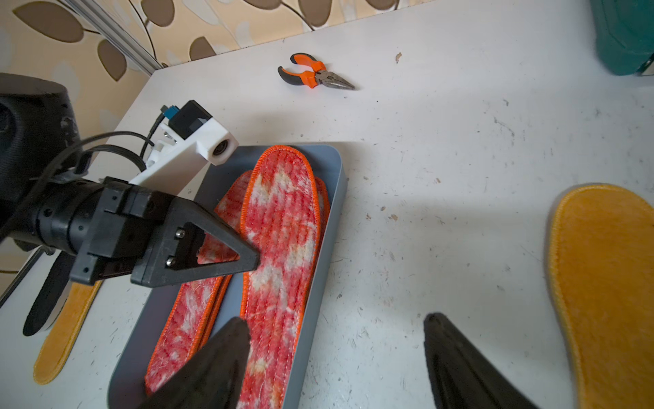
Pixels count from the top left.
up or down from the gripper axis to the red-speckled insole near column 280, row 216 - Down
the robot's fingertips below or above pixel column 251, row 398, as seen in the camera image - Above
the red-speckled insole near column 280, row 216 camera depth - 22.4 cm
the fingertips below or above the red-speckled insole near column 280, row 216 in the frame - Below
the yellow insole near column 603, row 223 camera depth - 17.0 cm
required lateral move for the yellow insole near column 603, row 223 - Right
